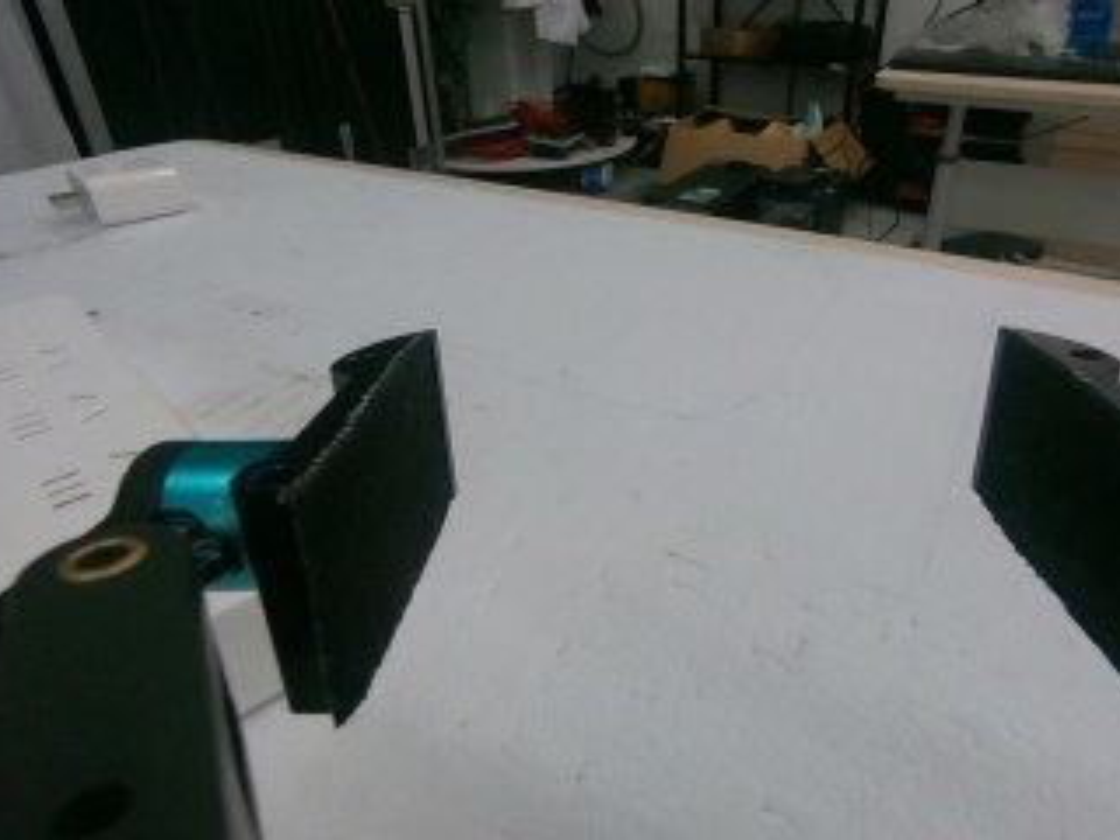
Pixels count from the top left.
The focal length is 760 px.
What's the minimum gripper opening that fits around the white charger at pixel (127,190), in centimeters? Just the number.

3.5

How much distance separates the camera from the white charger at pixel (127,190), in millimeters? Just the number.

449

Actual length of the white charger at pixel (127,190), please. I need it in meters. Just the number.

0.086

